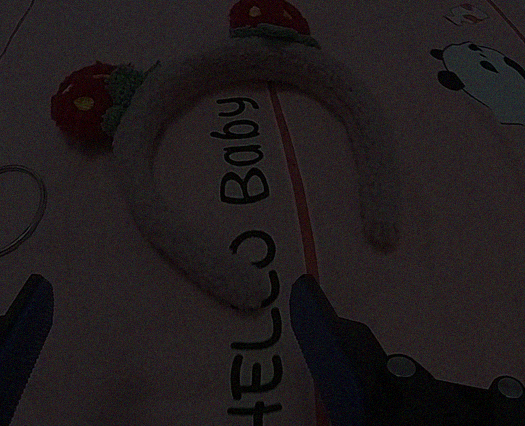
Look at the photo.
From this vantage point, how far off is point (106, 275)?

19.3 centimetres

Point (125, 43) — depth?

30.4 centimetres

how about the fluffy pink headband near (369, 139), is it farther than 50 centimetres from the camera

no

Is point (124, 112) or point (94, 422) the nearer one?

point (94, 422)

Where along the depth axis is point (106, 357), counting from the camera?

17.1 centimetres

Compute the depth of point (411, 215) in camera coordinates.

20.6 centimetres

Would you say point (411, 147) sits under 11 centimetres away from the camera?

no

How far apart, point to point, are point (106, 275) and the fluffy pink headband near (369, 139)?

15.3 centimetres

